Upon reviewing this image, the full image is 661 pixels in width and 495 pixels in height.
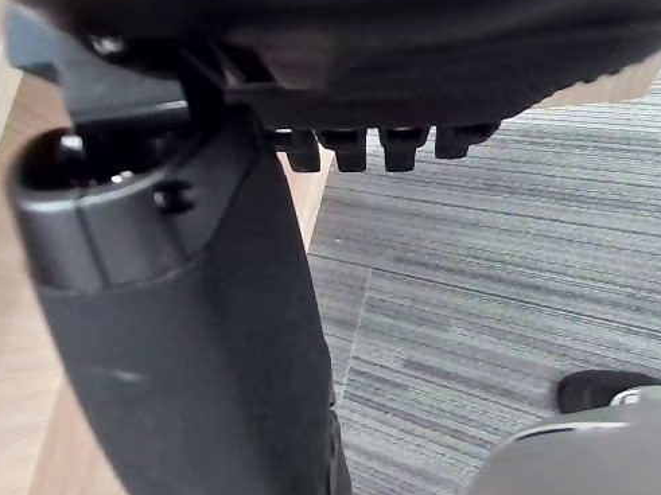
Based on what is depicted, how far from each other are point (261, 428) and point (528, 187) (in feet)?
1.87

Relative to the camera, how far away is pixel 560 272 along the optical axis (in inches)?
20.43

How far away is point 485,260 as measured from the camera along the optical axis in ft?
1.83

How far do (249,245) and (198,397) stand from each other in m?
0.02

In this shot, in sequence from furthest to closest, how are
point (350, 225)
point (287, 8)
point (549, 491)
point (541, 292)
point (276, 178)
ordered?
point (350, 225) > point (541, 292) > point (549, 491) > point (276, 178) > point (287, 8)

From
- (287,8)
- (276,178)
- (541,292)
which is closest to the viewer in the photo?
(287,8)

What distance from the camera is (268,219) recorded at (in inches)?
2.72

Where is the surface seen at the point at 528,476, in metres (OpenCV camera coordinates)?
(0.067, 0.078, 0.138)

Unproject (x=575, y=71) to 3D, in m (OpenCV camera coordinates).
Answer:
(0.037, -0.026, 0.057)

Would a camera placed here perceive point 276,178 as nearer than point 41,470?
Yes

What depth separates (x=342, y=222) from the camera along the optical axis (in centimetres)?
65.1

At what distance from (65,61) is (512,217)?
57.4cm

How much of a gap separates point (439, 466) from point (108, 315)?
23.59 inches

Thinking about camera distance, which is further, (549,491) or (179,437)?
(549,491)

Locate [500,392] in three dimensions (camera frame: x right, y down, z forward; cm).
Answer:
(22.3, 19.0, 53.3)

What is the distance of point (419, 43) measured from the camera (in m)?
0.05

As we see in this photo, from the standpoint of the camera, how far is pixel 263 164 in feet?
0.22

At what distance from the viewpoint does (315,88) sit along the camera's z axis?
61 millimetres

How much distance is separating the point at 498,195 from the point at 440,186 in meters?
0.08

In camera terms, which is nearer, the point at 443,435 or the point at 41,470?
the point at 443,435

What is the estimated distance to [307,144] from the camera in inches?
3.81

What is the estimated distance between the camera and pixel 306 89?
62mm

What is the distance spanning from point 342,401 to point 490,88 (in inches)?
23.94
